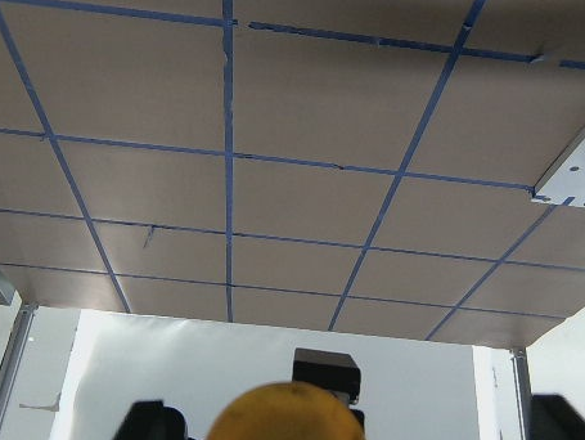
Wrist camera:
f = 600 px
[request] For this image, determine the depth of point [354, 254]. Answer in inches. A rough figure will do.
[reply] That's 42 inches.
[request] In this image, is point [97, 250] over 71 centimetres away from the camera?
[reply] yes
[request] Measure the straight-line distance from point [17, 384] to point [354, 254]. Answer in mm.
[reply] They're about 892 millimetres apart.
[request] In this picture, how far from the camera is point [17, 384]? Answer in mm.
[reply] That's 1422 millimetres.
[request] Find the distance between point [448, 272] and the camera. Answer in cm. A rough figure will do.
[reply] It's 111 centimetres away.
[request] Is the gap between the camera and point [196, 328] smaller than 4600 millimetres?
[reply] yes
